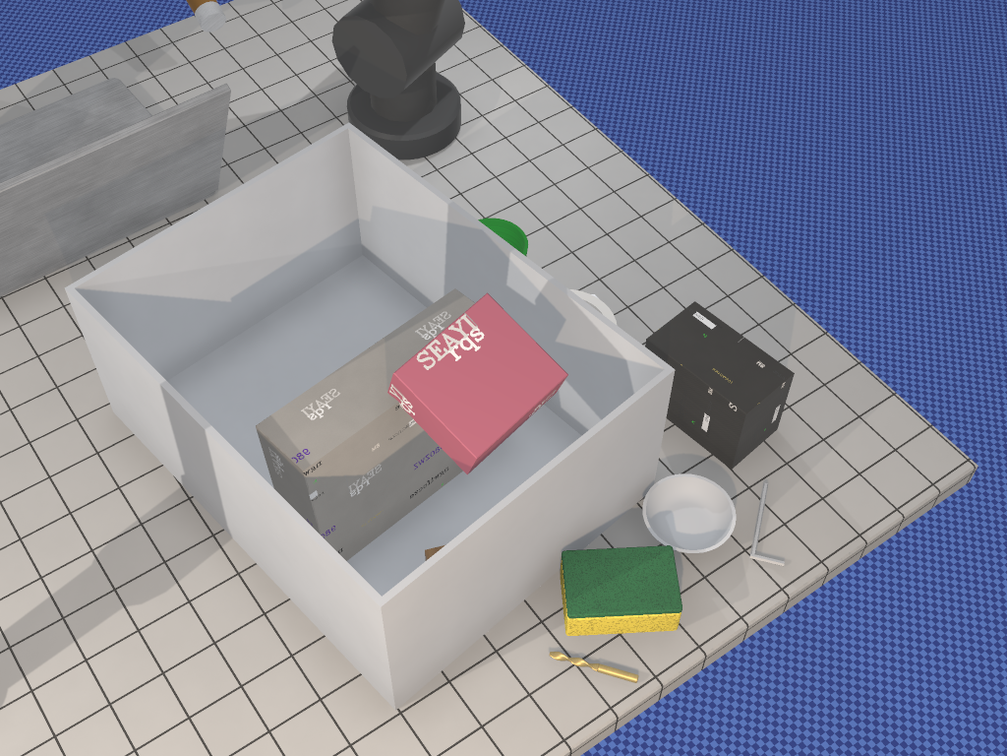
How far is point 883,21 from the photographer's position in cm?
270.1

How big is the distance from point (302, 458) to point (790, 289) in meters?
1.441

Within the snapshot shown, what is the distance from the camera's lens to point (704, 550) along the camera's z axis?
3.462 ft

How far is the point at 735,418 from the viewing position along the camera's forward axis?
108.0 cm

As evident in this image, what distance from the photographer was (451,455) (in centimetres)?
97.7

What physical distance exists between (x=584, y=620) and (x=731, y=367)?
0.258 metres

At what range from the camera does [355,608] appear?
906 mm

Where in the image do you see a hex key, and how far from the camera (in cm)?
[757,531], 108.6 cm

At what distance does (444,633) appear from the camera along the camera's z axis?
0.965 meters

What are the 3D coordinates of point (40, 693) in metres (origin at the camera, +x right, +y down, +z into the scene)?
(-0.365, 0.249, 0.993)

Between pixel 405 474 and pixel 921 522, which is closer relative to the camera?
pixel 405 474

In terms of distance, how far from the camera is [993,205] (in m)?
2.354

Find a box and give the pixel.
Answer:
[476,383]

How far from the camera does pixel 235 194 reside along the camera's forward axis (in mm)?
1101

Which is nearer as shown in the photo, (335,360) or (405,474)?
(405,474)

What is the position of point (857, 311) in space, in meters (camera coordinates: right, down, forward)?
(0.614, -0.115, 2.188)

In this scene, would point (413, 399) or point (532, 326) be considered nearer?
point (413, 399)

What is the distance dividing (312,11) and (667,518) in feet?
2.687

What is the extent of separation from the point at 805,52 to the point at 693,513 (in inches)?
70.54
